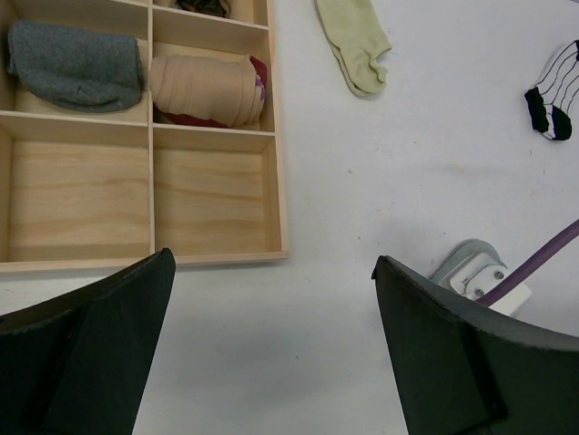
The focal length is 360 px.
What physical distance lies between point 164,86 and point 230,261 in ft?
0.504

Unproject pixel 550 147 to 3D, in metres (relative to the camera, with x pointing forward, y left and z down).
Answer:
(0.546, -0.403, -0.108)

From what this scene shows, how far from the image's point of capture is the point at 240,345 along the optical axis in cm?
33.4

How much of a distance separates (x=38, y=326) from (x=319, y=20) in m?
0.448

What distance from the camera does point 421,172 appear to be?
1.461 ft

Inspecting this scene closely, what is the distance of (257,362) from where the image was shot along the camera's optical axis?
0.336 metres

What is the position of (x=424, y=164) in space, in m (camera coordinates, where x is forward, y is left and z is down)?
(0.449, -0.170, -0.067)

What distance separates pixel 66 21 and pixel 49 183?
0.144m

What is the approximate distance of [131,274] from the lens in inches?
4.50

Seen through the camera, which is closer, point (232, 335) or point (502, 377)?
point (502, 377)

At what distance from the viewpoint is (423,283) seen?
0.110 meters

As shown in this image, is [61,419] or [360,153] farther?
[360,153]

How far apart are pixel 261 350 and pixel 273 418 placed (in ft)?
0.208

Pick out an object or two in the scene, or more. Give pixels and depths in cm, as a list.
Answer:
- wooden tray [279, 162]: 32.8 cm

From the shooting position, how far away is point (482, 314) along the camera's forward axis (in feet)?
0.286

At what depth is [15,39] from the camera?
26.9 cm

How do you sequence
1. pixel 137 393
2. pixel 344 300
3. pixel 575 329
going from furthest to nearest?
1. pixel 575 329
2. pixel 344 300
3. pixel 137 393

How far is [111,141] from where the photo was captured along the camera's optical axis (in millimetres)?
313
